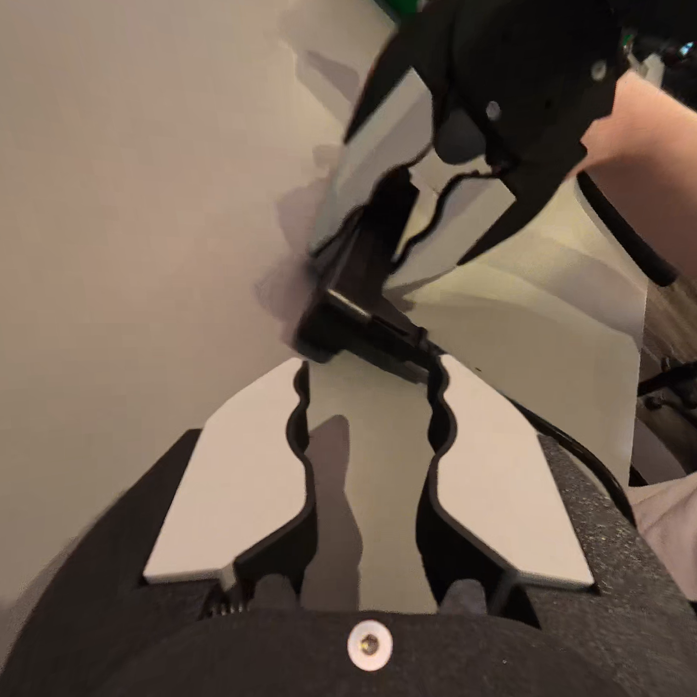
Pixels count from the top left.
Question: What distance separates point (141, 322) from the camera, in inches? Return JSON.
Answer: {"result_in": 6.4}

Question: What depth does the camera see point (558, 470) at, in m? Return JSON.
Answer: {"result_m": 0.076}

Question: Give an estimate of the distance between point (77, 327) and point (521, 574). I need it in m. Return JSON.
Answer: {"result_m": 0.169}

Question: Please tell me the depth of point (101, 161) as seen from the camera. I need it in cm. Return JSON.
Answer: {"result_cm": 18.9}

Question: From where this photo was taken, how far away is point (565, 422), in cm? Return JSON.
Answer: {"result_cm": 25.6}

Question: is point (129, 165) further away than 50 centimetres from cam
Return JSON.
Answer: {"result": false}

